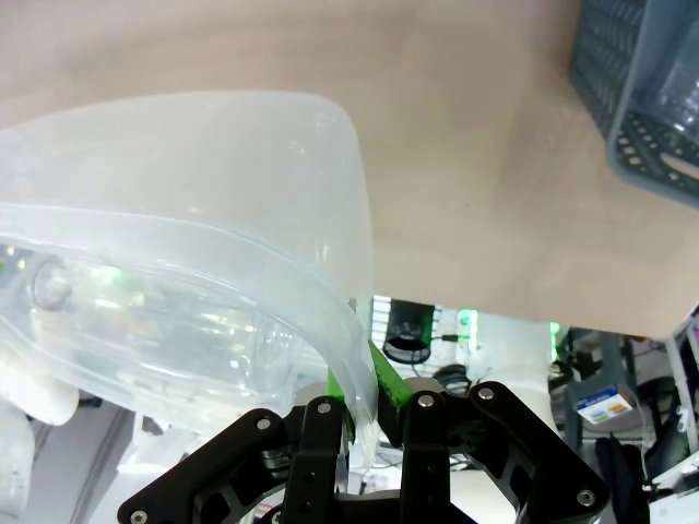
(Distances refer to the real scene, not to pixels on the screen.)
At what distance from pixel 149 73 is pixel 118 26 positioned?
0.06 metres

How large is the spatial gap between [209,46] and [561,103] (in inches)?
11.75

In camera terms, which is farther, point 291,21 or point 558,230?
point 558,230

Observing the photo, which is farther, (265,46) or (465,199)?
(465,199)

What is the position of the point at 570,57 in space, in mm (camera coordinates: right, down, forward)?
(169, -163, 240)

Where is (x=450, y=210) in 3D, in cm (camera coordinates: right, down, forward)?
(9.5, -5.7, 36.6)

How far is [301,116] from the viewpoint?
31.7 cm

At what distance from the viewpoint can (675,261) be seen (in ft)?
1.11

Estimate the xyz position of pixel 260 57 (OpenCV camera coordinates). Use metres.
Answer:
(-0.074, -0.177, 0.292)

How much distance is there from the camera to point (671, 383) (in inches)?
68.99

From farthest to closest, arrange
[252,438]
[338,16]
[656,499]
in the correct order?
[656,499], [338,16], [252,438]

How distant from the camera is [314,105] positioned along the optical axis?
31.5cm

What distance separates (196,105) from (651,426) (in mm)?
2804

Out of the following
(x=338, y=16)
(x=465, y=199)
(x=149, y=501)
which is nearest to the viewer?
(x=149, y=501)

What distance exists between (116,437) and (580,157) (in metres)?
3.83

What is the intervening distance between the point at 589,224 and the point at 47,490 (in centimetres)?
394.1

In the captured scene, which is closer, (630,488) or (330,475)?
(330,475)

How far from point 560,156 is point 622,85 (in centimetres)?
15.3

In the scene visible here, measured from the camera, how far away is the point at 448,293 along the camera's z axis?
44.5cm

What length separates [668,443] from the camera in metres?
1.49

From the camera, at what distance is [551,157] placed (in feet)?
1.00

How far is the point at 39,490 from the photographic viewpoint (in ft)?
7.39

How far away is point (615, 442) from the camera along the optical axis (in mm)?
1945
